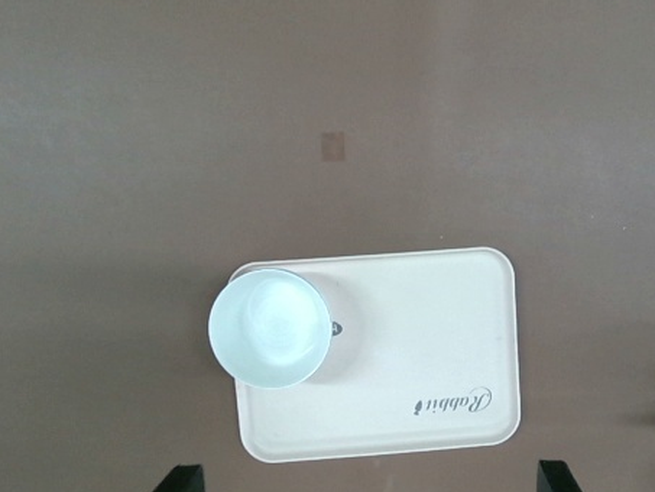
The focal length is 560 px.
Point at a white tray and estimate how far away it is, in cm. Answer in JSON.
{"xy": [415, 376], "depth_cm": 61.2}
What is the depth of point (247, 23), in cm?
57.0
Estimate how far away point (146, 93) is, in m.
0.573
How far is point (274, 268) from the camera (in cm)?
56.4
